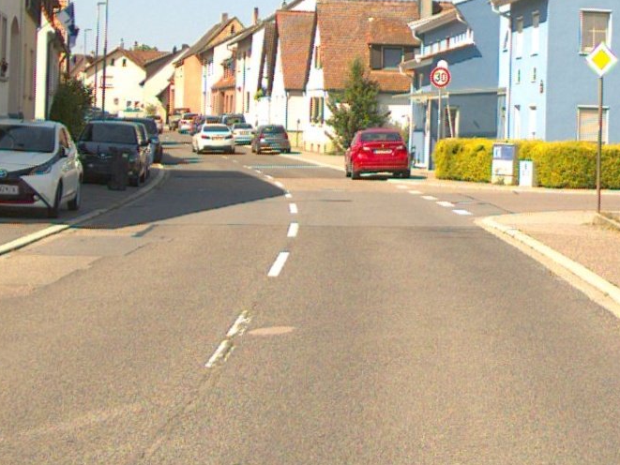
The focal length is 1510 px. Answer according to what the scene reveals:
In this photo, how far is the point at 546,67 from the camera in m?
44.9

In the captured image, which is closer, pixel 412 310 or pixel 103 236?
pixel 412 310

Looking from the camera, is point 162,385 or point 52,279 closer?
point 162,385

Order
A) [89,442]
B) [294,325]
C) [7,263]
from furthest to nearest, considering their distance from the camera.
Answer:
[7,263], [294,325], [89,442]

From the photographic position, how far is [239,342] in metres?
11.0

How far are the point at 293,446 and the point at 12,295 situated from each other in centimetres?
741

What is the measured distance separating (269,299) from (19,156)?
1151 cm

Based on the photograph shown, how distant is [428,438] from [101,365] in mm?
3175

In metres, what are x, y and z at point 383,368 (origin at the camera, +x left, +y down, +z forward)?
(-0.47, 0.83, 9.69)

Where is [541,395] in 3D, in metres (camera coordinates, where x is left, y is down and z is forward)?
(-1.33, 0.89, 8.66)

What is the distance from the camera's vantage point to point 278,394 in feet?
29.1

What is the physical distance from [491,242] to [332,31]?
2338 inches

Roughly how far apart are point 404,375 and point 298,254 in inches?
344

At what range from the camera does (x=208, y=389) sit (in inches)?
355

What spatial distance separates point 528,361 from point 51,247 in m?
10.9

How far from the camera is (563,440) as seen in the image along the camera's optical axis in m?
7.55

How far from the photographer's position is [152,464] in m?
7.08

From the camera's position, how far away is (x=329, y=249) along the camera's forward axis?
63.2ft

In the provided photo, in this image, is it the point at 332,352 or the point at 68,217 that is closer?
the point at 332,352

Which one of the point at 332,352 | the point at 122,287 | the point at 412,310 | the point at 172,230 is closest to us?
the point at 332,352

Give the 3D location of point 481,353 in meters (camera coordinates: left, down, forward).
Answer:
(-1.16, 0.78, 10.23)

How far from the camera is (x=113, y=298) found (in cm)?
1390

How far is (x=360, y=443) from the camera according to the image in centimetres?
739
